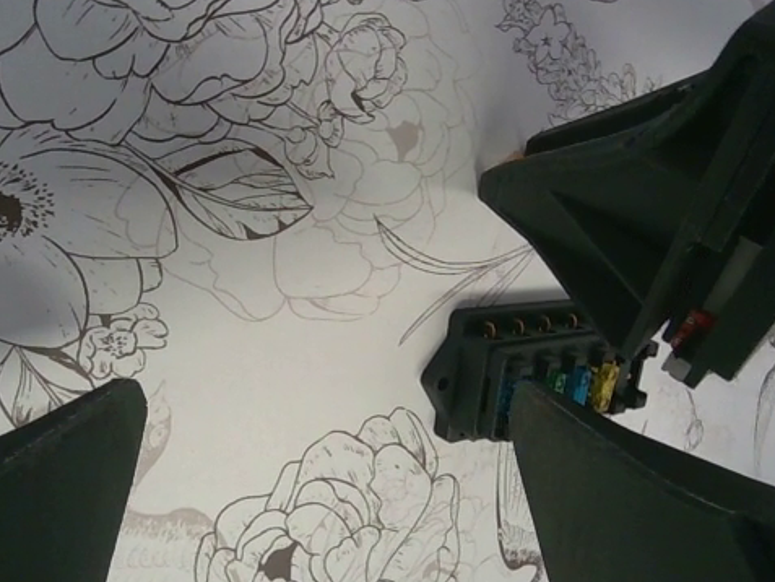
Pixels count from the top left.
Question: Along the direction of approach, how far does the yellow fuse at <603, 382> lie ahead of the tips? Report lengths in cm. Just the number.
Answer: 5.6

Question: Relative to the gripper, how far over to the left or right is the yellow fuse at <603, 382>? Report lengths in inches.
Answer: right by 4.4

